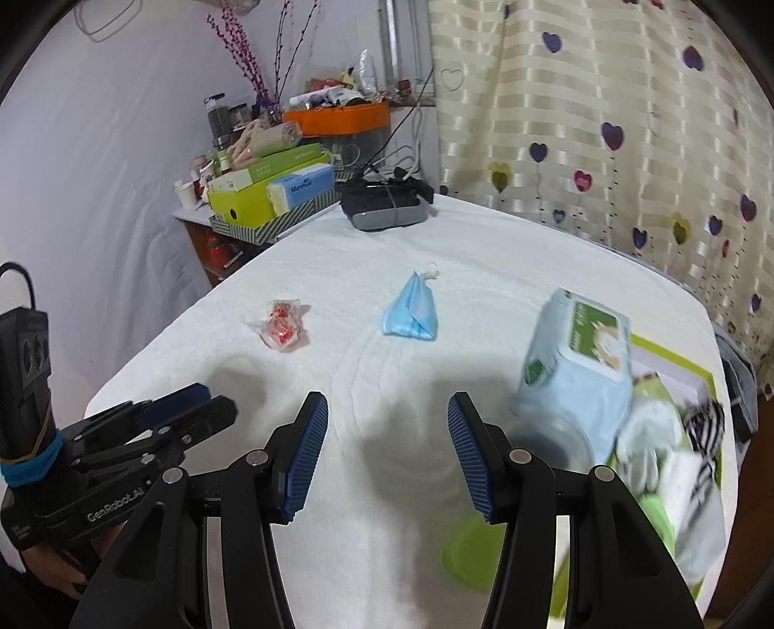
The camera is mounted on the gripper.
estimated width of the folded blue face mask - 4.9 cm
greater camera distance (the folded blue face mask, the round green lid) - the folded blue face mask
depth to the grey headset - 45.6 cm
